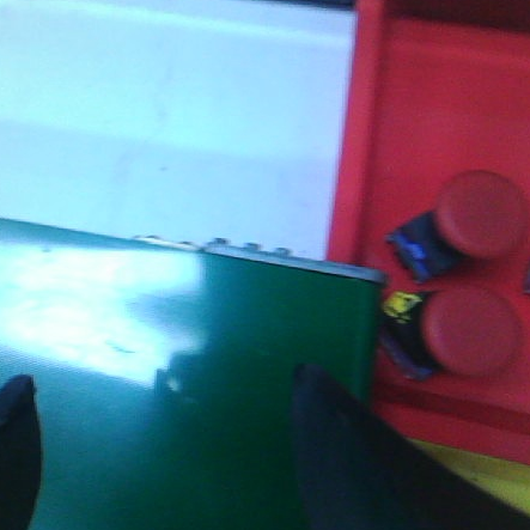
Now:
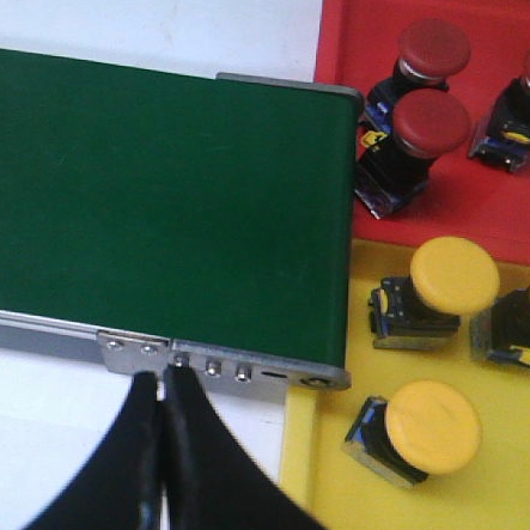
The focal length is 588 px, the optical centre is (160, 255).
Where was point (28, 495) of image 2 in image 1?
out of view
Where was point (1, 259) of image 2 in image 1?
out of view
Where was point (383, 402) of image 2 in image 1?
out of view
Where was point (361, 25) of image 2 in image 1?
[406, 94]
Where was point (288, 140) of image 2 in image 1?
[288, 347]
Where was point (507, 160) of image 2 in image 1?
out of view
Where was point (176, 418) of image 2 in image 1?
on the gripper
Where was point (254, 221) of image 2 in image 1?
[241, 460]
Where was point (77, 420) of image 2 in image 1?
out of view
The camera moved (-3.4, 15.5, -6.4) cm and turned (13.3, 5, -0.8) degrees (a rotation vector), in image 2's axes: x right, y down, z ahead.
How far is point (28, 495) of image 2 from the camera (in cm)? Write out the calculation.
Same point in image 1: out of view, so can't triangulate
Estimated depth ~ 30.0 cm
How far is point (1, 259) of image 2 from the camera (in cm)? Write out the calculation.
Same point in image 1: out of view, so can't triangulate
Estimated depth ~ 27.7 cm
